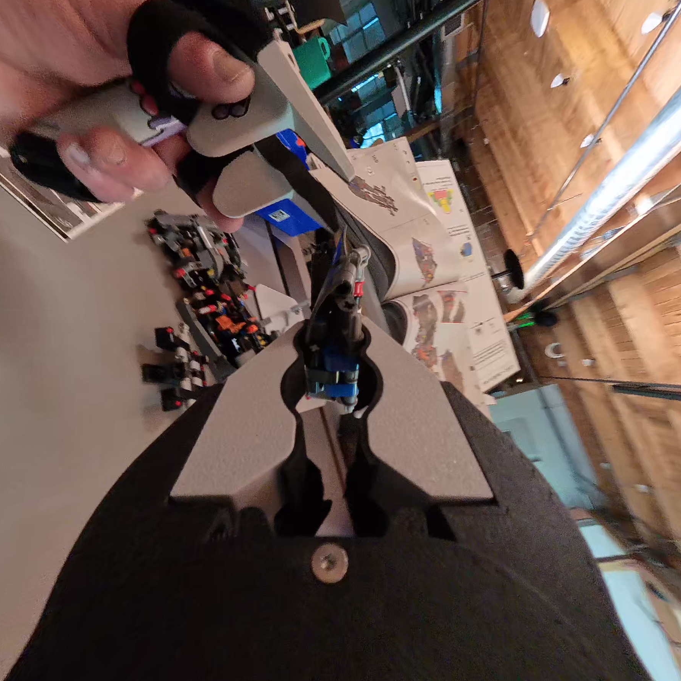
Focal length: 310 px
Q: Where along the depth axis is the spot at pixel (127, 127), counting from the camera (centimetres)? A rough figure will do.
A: About 16 cm.
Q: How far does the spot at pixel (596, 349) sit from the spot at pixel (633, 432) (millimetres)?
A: About 1313 mm.
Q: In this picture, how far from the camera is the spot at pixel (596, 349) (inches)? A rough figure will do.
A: About 196 in.
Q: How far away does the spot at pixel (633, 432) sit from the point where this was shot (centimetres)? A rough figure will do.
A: About 468 cm.
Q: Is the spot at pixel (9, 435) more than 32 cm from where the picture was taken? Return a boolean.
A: False
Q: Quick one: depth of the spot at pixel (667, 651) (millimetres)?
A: About 4469 mm.
